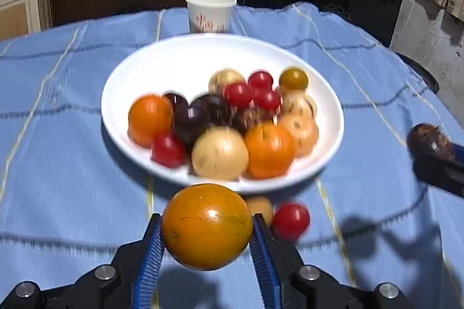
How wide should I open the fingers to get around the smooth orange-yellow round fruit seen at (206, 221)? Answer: 35 millimetres
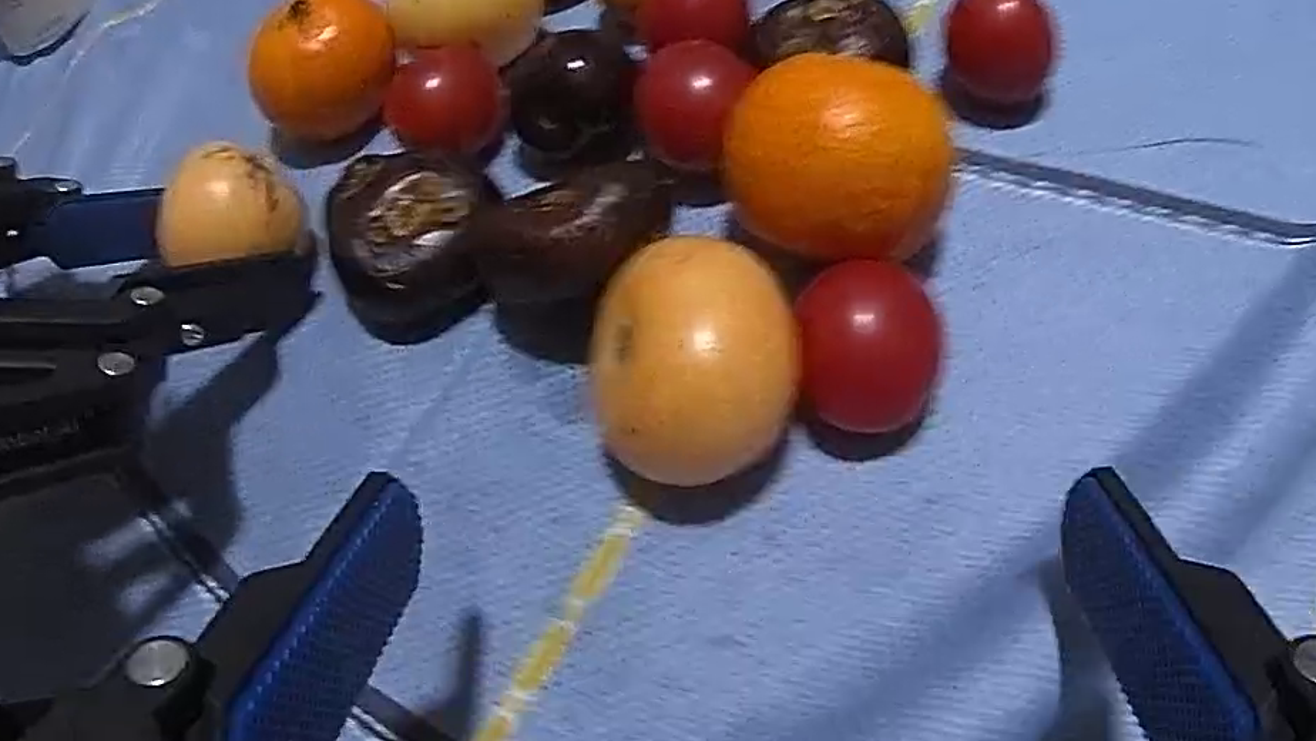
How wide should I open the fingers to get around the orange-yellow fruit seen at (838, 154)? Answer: 42 millimetres
